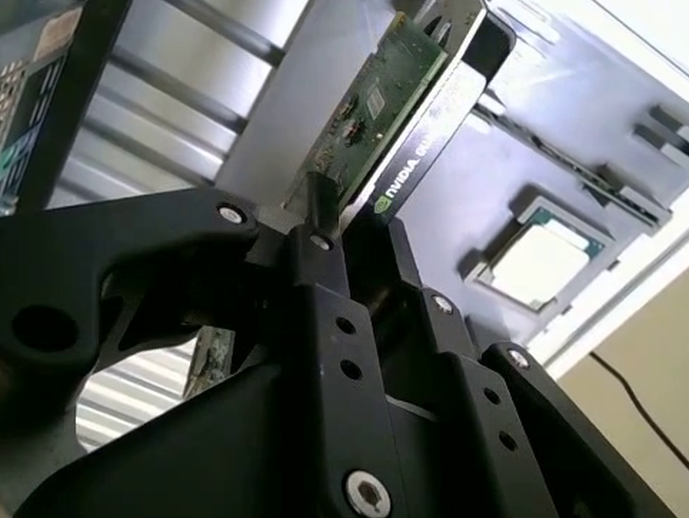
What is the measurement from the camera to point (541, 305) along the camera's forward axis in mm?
327

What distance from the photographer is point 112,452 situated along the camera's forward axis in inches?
2.40

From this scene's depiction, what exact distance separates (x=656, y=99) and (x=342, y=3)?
0.159 m

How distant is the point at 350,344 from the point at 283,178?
216mm

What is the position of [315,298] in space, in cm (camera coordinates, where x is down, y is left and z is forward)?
(0.6, 0.5, 9.4)

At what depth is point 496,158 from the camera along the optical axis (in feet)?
0.949

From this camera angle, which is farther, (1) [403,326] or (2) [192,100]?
(2) [192,100]

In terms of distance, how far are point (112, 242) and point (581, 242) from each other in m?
0.272

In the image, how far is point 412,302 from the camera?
0.395 ft

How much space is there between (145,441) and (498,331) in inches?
12.34

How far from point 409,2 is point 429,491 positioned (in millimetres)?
223

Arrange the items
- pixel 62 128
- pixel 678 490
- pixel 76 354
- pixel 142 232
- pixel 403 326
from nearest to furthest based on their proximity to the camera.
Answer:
pixel 76 354, pixel 142 232, pixel 403 326, pixel 62 128, pixel 678 490

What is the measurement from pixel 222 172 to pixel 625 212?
0.712ft

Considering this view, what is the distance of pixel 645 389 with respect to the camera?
164.4cm

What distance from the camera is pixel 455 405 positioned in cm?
9.0

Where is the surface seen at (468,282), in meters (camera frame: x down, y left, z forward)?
(0.013, -0.070, 0.324)

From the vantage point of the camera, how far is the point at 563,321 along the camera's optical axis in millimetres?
360

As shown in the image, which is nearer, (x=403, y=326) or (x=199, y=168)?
(x=403, y=326)

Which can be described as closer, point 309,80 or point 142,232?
point 142,232

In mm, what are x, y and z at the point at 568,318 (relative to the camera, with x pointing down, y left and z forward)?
(37, -139, 358)

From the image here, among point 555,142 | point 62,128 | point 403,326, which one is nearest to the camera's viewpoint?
point 403,326

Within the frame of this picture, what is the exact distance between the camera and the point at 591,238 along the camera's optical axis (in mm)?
303

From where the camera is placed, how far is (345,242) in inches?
5.54
